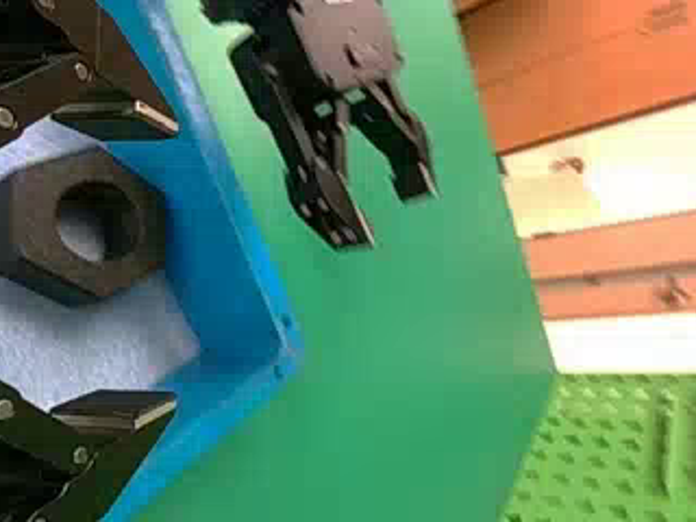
1. depth from camera for the point at (462, 148)
Round it. Don't use digits.
Eighty-six centimetres.
2. Determine whether the point at (427, 85) is located at a distance greater than 120 centimetres from the camera.
No.
3. As seen in the photo, which lies farther from the camera: the point at (520, 231) or the point at (601, 277)?
The point at (520, 231).
4. what is distance of the point at (429, 249) to the camera
Round it. Don't use digits.
Seventy-one centimetres.
